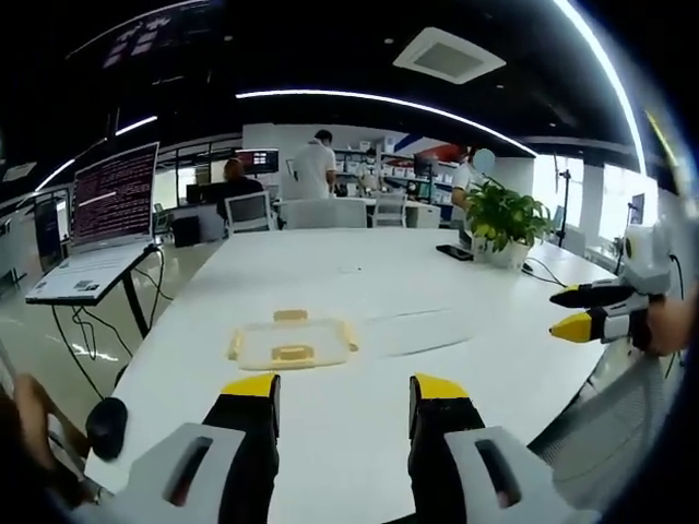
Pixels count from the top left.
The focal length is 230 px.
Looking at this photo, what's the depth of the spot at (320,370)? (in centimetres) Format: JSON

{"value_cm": 30.6}

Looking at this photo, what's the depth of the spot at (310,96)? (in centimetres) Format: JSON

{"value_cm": 399.7}

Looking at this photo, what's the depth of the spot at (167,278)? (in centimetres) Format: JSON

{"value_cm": 231.8}

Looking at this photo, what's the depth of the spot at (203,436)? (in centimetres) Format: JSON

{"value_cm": 4.9}

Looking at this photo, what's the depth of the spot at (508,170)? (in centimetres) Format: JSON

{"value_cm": 489.7}

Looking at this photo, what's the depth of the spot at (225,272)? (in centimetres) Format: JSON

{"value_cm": 62.5}

